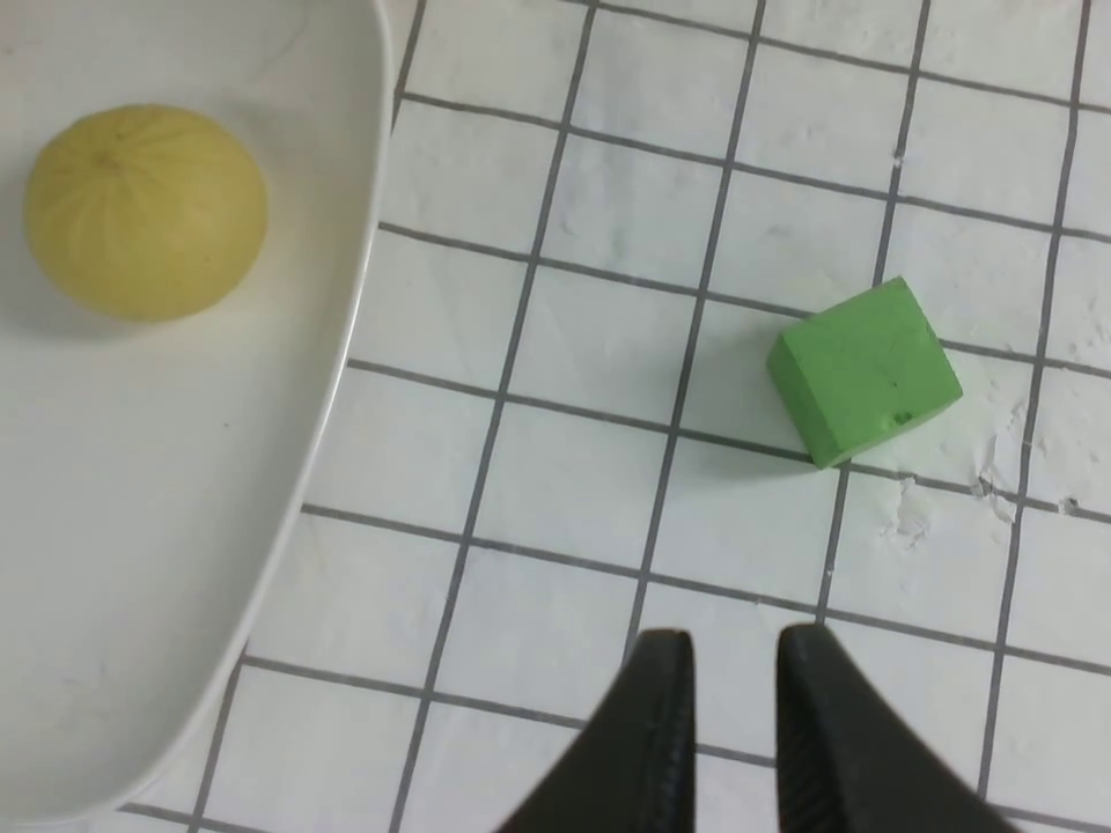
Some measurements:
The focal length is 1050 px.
Operator: How much is the width of the green cube? Don't use digits.
Robot: four centimetres
